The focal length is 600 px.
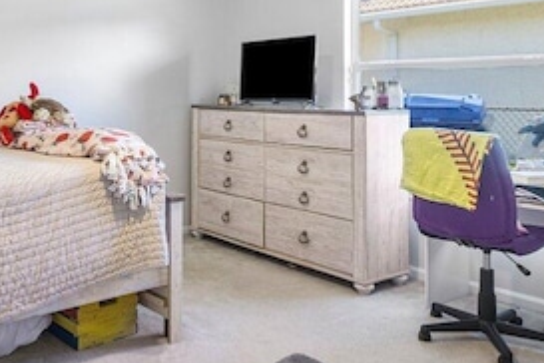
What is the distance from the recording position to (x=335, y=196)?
3.66 metres

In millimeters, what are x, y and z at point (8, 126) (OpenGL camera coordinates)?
(-1489, 301, -3198)

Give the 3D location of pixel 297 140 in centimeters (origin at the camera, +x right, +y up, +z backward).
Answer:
(14, 26, -382)

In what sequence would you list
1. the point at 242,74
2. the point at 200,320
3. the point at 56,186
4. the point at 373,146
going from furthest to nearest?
the point at 242,74, the point at 373,146, the point at 200,320, the point at 56,186

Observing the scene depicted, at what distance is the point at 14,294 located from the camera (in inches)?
84.6

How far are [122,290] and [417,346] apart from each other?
4.29 ft

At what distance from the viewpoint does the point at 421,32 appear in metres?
3.90

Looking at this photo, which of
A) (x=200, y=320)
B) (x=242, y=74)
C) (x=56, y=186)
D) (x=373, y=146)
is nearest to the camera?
(x=56, y=186)

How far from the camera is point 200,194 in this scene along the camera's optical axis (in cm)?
456

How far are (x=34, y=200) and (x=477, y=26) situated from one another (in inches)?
106

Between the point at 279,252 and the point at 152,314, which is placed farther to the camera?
the point at 279,252

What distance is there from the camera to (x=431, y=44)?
12.7 feet

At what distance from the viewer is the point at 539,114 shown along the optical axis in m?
3.54

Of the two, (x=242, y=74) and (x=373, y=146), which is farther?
(x=242, y=74)

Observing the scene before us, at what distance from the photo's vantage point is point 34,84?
361 cm

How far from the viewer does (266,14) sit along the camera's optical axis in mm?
4555

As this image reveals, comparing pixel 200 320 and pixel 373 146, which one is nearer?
pixel 200 320

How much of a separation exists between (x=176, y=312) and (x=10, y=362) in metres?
0.73

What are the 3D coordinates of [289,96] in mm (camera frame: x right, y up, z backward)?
(102, 584, -4171)

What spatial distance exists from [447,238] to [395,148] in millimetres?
894

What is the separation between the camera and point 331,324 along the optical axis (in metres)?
3.10

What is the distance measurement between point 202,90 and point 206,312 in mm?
2177

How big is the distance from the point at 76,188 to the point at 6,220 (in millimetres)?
335
